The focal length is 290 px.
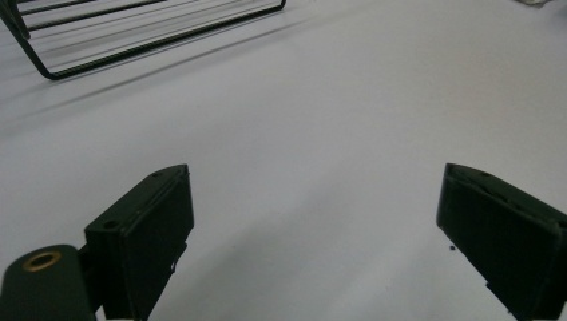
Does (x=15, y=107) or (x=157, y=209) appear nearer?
(x=157, y=209)

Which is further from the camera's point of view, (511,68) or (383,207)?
(511,68)

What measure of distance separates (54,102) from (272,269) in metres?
0.163

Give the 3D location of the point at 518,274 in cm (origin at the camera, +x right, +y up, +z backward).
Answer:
(5.4, -2.6, -6.6)

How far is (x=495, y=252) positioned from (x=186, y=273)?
0.112 meters

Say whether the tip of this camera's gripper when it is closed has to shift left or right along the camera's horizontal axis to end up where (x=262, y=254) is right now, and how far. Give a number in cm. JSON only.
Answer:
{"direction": "left", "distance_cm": 1.9}

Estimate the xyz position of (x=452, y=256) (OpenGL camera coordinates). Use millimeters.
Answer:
(85, -48, -145)

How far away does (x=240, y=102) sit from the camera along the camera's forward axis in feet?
0.630

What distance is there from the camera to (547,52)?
286 mm

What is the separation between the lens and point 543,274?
0.061 meters

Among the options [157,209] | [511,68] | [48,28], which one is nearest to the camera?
[157,209]

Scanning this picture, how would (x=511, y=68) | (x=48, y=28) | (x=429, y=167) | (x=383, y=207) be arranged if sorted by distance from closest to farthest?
(x=383, y=207)
(x=429, y=167)
(x=48, y=28)
(x=511, y=68)

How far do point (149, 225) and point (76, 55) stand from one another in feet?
0.644

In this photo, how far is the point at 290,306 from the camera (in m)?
0.122

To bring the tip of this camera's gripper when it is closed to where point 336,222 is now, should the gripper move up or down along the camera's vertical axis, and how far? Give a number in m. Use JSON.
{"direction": "down", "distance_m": 0.024}

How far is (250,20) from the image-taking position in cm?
25.6

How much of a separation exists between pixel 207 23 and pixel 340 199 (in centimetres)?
18.8

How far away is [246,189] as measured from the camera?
0.154 metres

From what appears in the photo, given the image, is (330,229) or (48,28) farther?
(48,28)

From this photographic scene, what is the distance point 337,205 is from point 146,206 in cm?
10.7

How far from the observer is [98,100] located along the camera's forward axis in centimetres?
17.8

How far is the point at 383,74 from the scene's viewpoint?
0.758 ft

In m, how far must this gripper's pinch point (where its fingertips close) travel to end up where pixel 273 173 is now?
0.051

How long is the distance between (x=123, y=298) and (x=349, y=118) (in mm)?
166

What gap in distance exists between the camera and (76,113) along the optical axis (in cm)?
17.0

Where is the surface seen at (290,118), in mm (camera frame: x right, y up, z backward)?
(4, 27, -189)

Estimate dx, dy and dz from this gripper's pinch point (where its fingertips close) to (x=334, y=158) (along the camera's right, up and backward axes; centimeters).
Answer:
(2.1, 0.9, -6.0)
